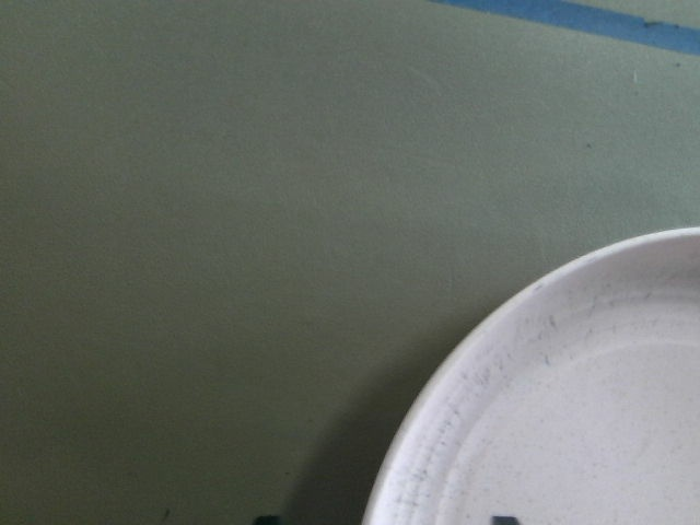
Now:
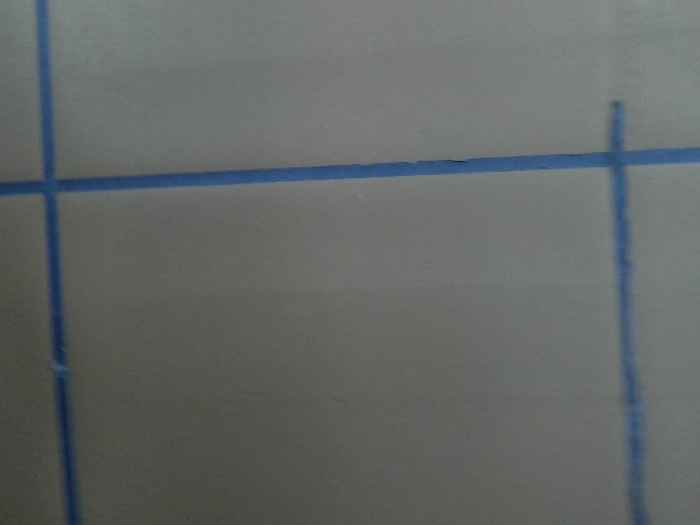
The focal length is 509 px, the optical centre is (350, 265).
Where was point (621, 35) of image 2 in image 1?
out of view
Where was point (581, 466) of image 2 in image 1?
out of view
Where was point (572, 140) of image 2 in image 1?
out of view
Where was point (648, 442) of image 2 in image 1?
out of view
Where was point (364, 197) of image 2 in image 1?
[631, 78]
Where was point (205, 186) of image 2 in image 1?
out of view
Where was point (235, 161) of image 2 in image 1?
out of view
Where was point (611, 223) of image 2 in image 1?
out of view
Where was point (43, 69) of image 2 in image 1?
out of view
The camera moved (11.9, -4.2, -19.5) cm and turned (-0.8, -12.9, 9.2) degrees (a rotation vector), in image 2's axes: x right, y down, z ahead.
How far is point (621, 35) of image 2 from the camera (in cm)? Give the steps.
Same point in image 1: out of view, so can't triangulate
Estimated depth ≈ 33.6 cm
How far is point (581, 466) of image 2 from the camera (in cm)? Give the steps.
Same point in image 1: out of view, so can't triangulate
Estimated depth ≈ 33.8 cm
